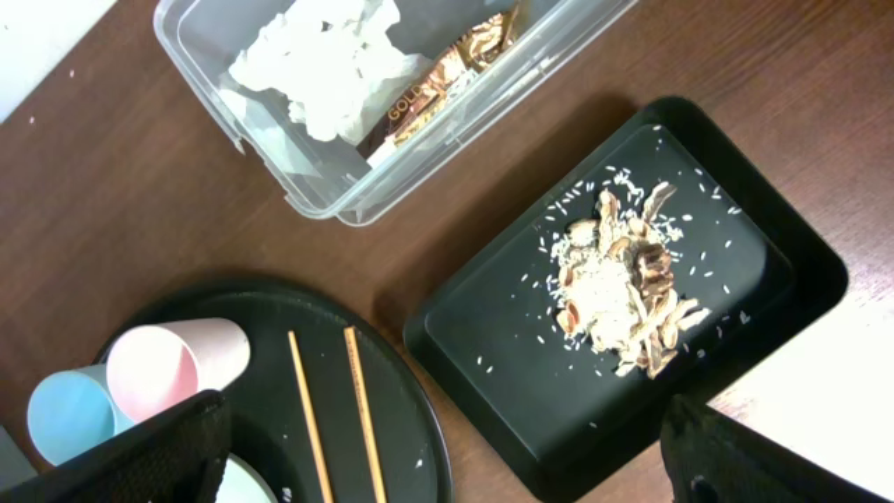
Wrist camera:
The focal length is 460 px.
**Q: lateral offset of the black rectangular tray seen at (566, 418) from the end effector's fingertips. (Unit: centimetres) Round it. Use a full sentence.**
Relative to the jaws, the side-to-side position of the black rectangular tray seen at (566, 418) is 10 centimetres to the right.

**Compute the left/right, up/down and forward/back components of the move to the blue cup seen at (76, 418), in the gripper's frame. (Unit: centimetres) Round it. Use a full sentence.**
Shift 30 centimetres to the left, 21 centimetres down and 21 centimetres forward.

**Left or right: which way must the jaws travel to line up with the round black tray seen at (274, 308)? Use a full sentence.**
The round black tray seen at (274, 308) lies to the gripper's left.

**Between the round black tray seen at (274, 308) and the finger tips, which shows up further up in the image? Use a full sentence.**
In the image, the round black tray seen at (274, 308) appears further up.

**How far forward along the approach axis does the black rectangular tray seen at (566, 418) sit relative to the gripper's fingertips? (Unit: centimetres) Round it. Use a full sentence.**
The forward offset of the black rectangular tray seen at (566, 418) from the gripper's fingertips along the gripper's axis is 21 centimetres.

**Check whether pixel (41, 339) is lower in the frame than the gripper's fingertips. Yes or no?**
No.

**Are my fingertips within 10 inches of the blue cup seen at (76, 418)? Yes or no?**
no

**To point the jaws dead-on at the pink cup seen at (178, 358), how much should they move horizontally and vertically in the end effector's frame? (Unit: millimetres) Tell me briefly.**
Shift 208 millimetres to the left and 151 millimetres down.

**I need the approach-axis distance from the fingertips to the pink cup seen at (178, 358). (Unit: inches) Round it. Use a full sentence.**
The axial distance from the jaws to the pink cup seen at (178, 358) is 8 inches.

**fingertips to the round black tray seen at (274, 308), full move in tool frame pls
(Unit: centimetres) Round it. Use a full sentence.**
Move 15 centimetres to the left, 14 centimetres down and 27 centimetres forward.

